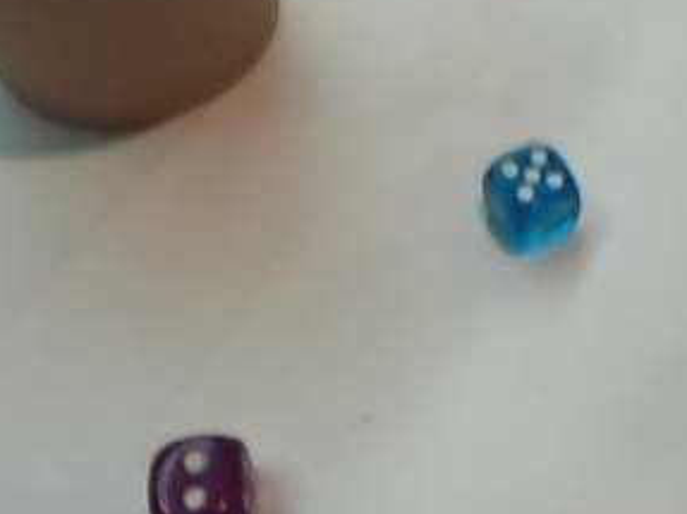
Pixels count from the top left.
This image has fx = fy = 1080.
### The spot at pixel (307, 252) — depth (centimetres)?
17.0 cm

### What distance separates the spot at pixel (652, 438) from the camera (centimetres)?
14.8 cm

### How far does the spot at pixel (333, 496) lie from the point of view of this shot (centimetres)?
14.9 cm

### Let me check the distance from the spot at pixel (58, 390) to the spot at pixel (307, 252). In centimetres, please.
4.2 cm

